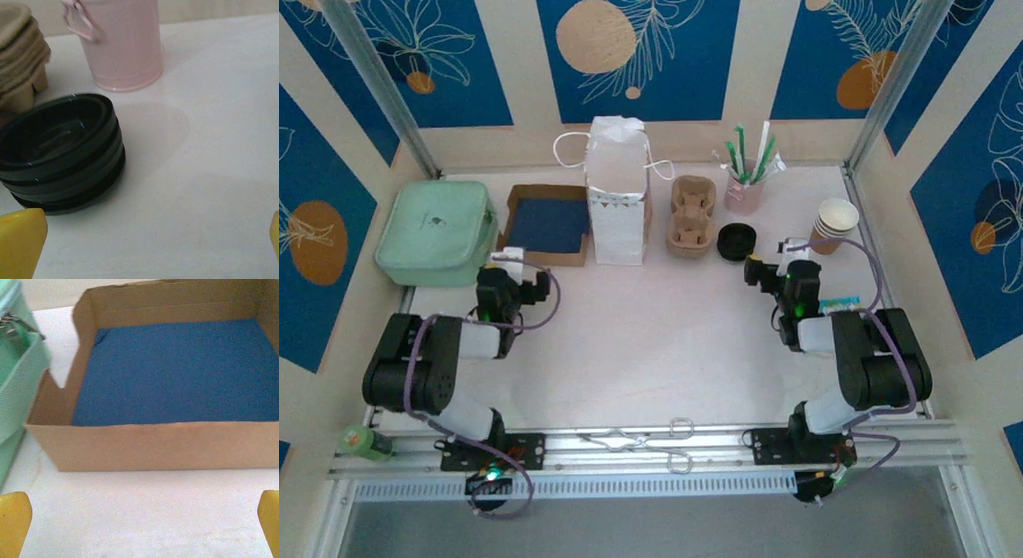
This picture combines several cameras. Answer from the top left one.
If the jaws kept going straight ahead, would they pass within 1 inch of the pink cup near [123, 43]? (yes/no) no
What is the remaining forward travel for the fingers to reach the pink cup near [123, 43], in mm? about 170 millimeters
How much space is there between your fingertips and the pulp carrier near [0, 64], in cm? about 19.0 centimeters
